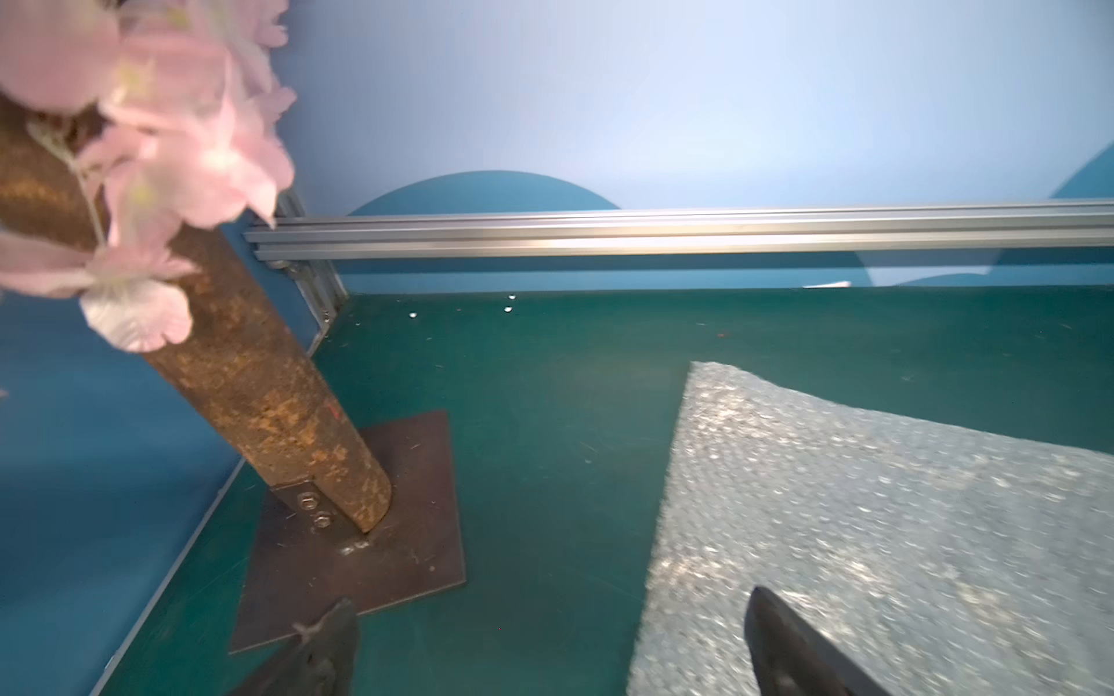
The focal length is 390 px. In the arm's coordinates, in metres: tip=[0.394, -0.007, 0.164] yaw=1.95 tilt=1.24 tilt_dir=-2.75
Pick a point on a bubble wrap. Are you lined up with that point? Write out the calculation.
Bubble wrap: at (930, 537)
Where the gripper would land, going straight down: (561, 676)
Offset right in the picture ≈ 0.231 m
Offset up in the picture ≈ 0.063 m
Picture right, in the arm's axes = (cos(yaw), sin(yaw)) = (cos(1.95), sin(1.95)) = (-0.370, 0.929)
Picture up, in the arm's axes = (-sin(yaw), cos(yaw)) = (-0.929, -0.370)
Move = offset right * picture right + offset up * picture up = 0.231 * (-0.370, 0.929) + 0.063 * (-0.929, -0.370) = (-0.144, 0.191) m
Goal = tip + move = (0.394, -0.007) + (-0.144, 0.191) = (0.250, 0.184) m
Distance to move = sqrt((-0.144)^2 + 0.191^2) = 0.239 m
Lined up (within 0.02 m)? 0.239 >= 0.02, so no
